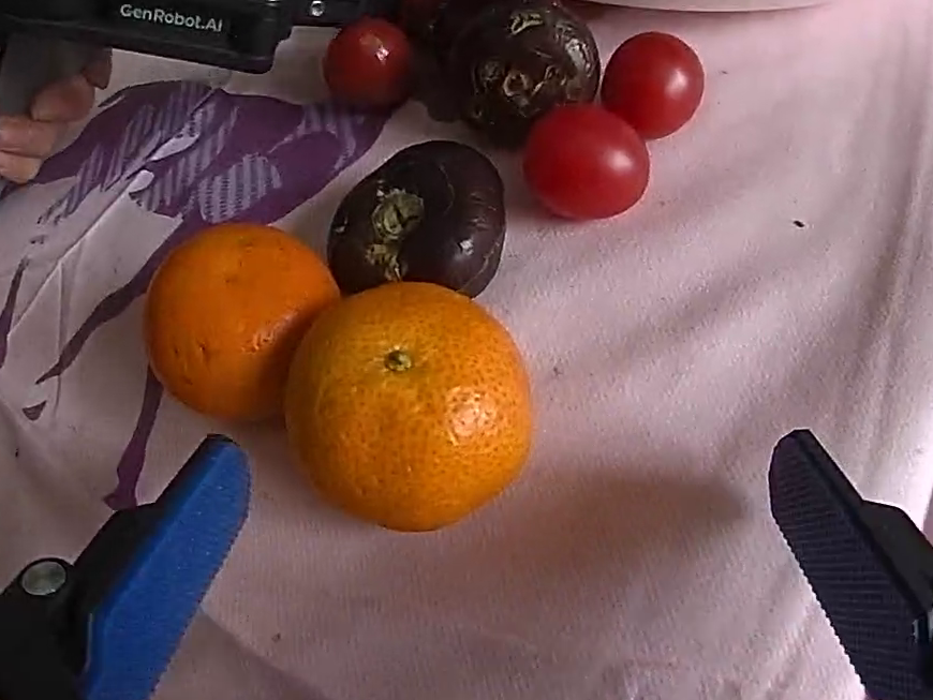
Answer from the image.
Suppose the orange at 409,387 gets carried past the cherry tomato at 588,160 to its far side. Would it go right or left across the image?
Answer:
right
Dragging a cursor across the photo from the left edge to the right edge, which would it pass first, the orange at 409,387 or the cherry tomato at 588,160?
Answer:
the orange
